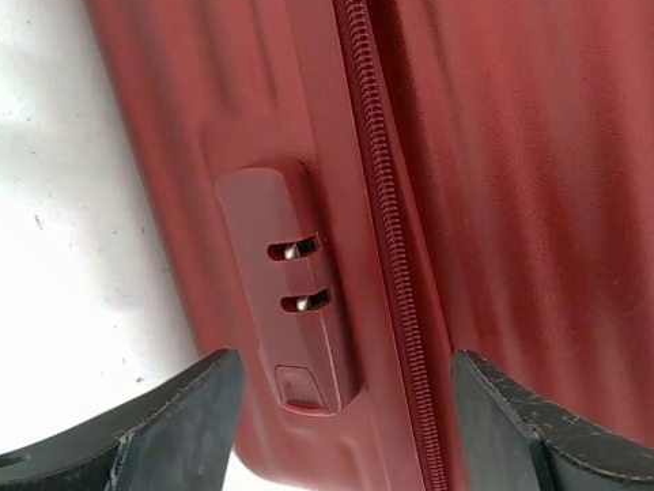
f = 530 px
**Sweeping the gripper from the image's right edge toward its left edge, which object does it meet first, the zipper at <393, 233> or the luggage at <529, 169>?**
The luggage.

**From the camera's view, is it false that the luggage at <529, 169> is to the right of the gripper?**
No.

